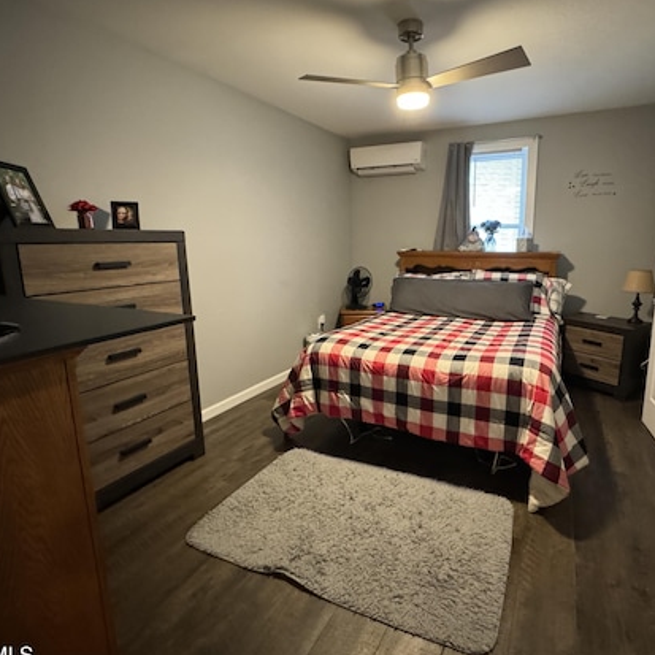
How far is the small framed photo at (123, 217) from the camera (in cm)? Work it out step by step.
Opposite edges: (111, 215), (139, 215)
Actual size ≈ 15.7 cm
Apparent size = 139 − 111 = 28 px
Focal length ≈ 400 px
Distance from the camera = focal length × actual size ÷ apparent size = 400 × 15.7 ÷ 28 = 224.3 cm
